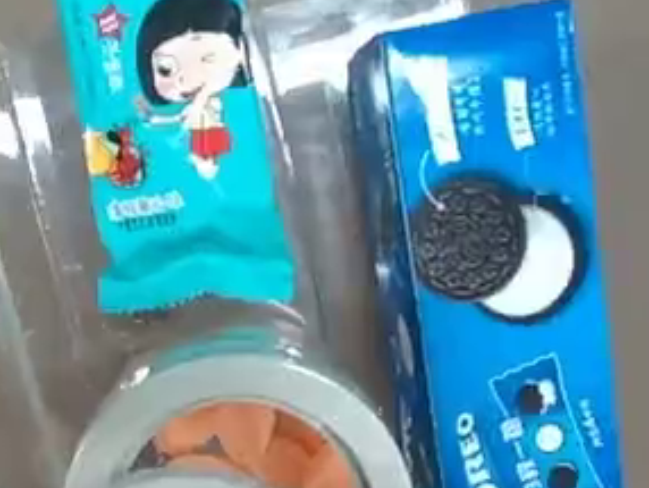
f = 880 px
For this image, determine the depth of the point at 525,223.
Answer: 287 millimeters
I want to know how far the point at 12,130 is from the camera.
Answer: 343 millimeters
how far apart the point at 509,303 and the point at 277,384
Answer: 123 millimeters
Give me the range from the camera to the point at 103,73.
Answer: 226 millimeters
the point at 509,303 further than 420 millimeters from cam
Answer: No
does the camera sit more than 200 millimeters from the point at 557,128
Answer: Yes
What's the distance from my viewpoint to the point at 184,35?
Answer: 228 millimeters
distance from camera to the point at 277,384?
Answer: 186 millimeters
